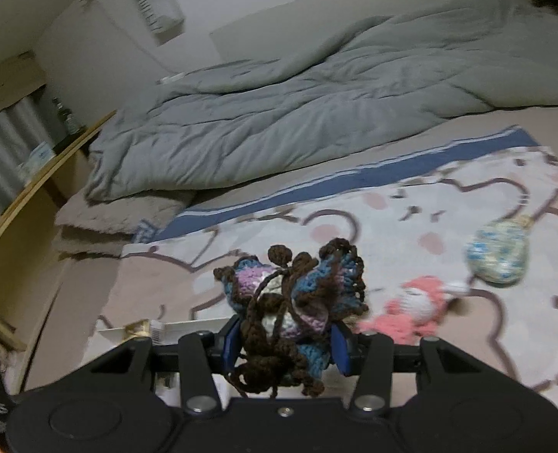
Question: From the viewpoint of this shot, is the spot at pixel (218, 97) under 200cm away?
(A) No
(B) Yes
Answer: B

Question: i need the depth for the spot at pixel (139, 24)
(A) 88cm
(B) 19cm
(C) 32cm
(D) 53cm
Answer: A

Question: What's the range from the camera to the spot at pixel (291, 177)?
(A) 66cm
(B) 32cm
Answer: A

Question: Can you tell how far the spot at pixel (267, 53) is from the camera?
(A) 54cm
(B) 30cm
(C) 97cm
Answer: C

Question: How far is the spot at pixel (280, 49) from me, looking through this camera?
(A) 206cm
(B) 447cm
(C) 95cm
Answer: C

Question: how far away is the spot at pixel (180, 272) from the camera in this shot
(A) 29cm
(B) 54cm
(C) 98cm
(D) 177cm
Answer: B

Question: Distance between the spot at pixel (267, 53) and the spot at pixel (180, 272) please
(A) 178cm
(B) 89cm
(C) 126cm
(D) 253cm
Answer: B

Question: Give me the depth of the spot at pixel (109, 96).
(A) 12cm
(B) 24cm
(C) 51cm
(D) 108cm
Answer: D

